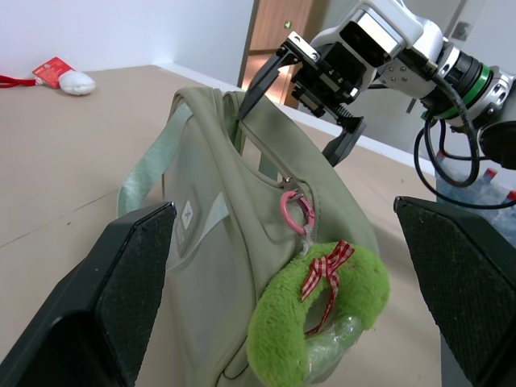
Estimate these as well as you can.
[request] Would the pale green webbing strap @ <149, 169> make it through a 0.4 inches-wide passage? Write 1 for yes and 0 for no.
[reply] 0
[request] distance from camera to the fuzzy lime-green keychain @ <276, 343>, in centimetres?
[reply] It's roughly 13.2 centimetres from the lens.
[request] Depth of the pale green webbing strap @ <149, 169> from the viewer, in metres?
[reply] Roughly 0.274 metres.
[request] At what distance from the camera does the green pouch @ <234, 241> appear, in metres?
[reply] Around 0.169 metres.
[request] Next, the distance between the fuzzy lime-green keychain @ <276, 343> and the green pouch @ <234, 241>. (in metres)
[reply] About 0.056 metres apart.
